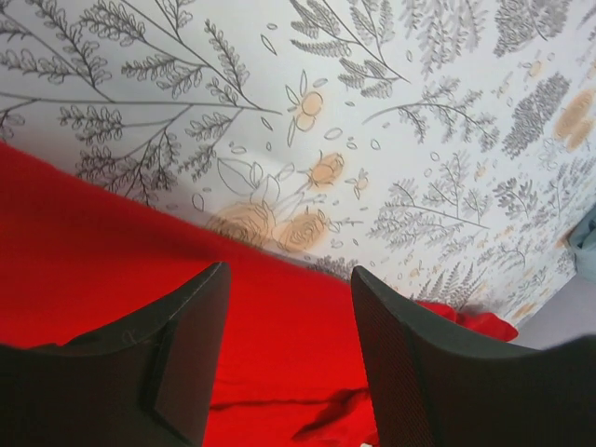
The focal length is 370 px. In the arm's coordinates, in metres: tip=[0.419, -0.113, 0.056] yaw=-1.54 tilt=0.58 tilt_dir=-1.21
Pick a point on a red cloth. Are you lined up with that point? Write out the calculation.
Red cloth: pixel (88, 255)
Spot straight below the gripper: (243, 217)
Error right in the picture ≈ -0.067 m
Error up in the picture ≈ 0.012 m, after correcting for the viewing angle (in raw pixels, the point is below the landing spot)
Picture right, in the arm's axes = (cos(yaw), sin(yaw)) = (cos(-1.54), sin(-1.54)) = (0.031, -1.000)
Picture up, in the arm's axes = (-sin(yaw), cos(yaw)) = (1.000, 0.031)
Move = error right × picture right + error up × picture up = -0.067 × (0.031, -1.000) + 0.012 × (1.000, 0.031) = (0.010, 0.067) m
Goal = tip + move = (0.419, -0.113) + (0.010, 0.067) = (0.429, -0.046) m
Length of the move = √(0.010² + 0.067²) = 0.068 m
Lined up (within 0.02 m)? 0.068 ≥ 0.02, so no
